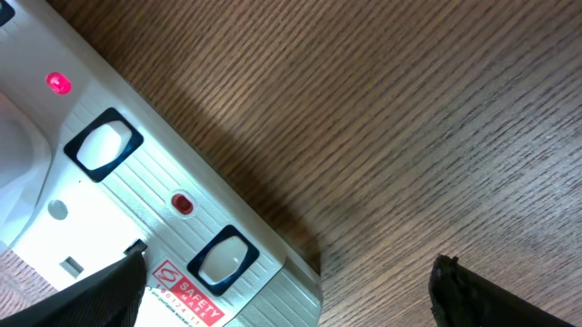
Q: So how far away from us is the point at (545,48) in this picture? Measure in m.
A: ~0.098 metres.
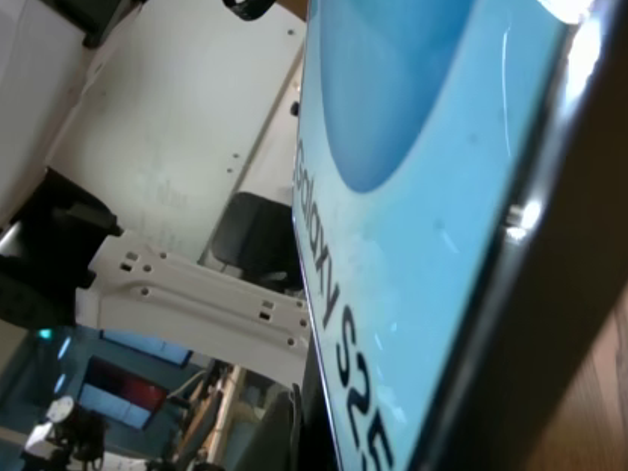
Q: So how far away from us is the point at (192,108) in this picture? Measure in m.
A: ~2.676 metres.
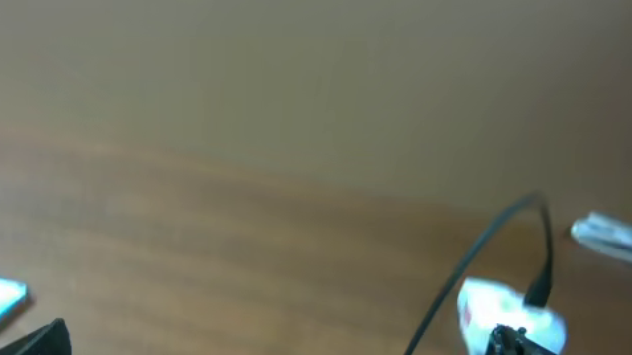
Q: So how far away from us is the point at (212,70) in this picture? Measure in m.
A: ~0.584 metres.
